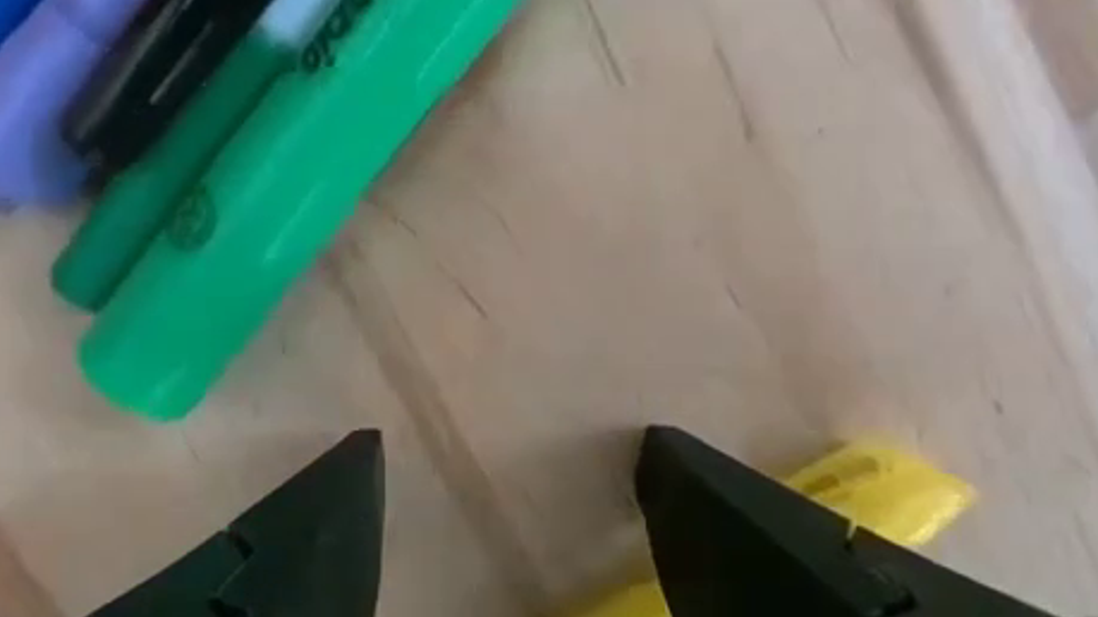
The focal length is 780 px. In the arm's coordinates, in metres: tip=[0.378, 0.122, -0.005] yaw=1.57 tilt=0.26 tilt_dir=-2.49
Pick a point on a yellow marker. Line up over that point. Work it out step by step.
Yellow marker: at (869, 491)
Going straight down, the gripper lands at: (524, 451)
Error right in the image ≈ 0.045 m
Error up in the image ≈ 0.000 m
Image right, in the arm's axes = (cos(yaw), sin(yaw)) = (cos(1.57), sin(1.57)) = (0.001, 1.000)
Image up, in the arm's axes = (-sin(yaw), cos(yaw)) = (-1.000, 0.001)
Move = error right * image right + error up * image up = 0.045 * (0.001, 1.000) + 0.000 * (-1.000, 0.001) = (0.000, 0.045) m
Goal = tip + move = (0.378, 0.122) + (0.000, 0.045) = (0.378, 0.167) m
Distance to move = sqrt(0.000^2 + 0.045^2) = 0.045 m
Lined up already (within 0.02 m)? 0.045 >= 0.02, so no
